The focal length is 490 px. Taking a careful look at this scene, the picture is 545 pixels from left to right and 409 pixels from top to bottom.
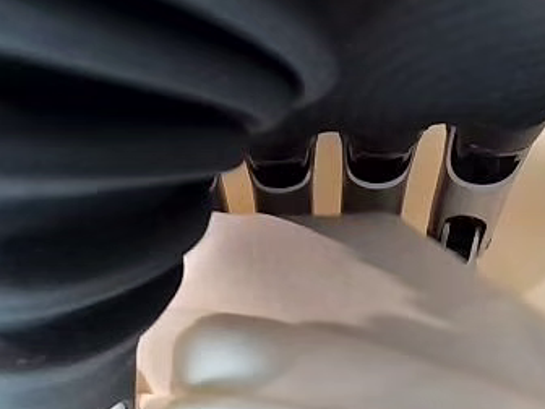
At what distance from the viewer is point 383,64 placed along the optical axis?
72 mm

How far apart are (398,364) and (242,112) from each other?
84 millimetres

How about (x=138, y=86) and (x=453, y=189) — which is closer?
(x=138, y=86)

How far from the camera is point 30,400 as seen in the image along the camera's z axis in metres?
0.075

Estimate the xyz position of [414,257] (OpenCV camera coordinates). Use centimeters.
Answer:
(3.9, 1.4, 13.2)

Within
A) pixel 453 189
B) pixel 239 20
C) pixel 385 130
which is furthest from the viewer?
pixel 453 189

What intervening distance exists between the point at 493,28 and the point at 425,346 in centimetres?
8.5

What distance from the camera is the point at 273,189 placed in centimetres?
12.6

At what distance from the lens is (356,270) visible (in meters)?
0.128

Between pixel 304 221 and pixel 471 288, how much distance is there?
5.1cm

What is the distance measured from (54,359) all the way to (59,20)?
0.147 ft

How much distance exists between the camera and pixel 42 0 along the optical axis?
0.046 meters

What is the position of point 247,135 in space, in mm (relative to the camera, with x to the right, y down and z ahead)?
(-3, -9, 70)

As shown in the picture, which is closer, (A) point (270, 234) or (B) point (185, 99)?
(B) point (185, 99)

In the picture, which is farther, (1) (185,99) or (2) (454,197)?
(2) (454,197)

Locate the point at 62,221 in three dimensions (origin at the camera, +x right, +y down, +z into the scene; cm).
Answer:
(-2.5, 0.2, 6.0)

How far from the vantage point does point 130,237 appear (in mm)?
66

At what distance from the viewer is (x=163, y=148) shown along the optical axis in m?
0.059

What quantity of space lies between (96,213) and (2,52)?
0.020m

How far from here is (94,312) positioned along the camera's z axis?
7.0 centimetres

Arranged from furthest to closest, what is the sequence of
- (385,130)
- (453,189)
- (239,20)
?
1. (453,189)
2. (385,130)
3. (239,20)

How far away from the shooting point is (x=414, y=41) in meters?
0.067

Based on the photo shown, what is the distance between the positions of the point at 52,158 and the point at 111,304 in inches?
1.09
